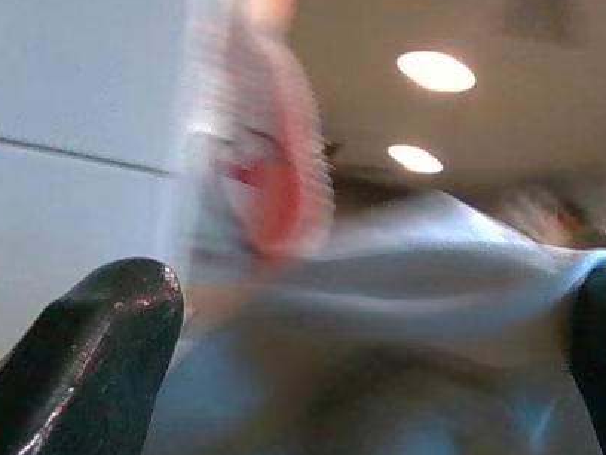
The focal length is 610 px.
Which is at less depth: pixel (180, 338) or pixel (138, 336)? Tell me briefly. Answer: Looking at pixel (180, 338) and pixel (138, 336), the camera sits closer to pixel (138, 336).
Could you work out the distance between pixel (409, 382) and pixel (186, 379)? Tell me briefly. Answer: The real-world distance between pixel (409, 382) and pixel (186, 379) is approximately 1.5 in.
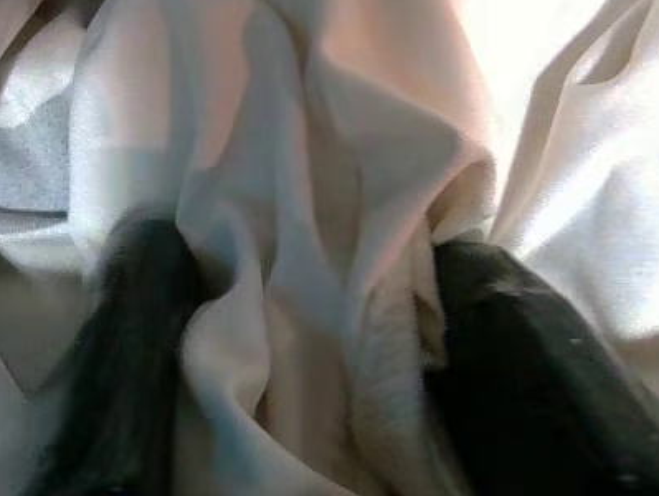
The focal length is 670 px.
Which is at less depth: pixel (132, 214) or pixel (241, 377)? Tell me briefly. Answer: Looking at pixel (132, 214) and pixel (241, 377), the camera sits closer to pixel (241, 377).
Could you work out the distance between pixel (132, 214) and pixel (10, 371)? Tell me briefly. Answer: The real-world distance between pixel (132, 214) and pixel (10, 371) is approximately 1.1 in.
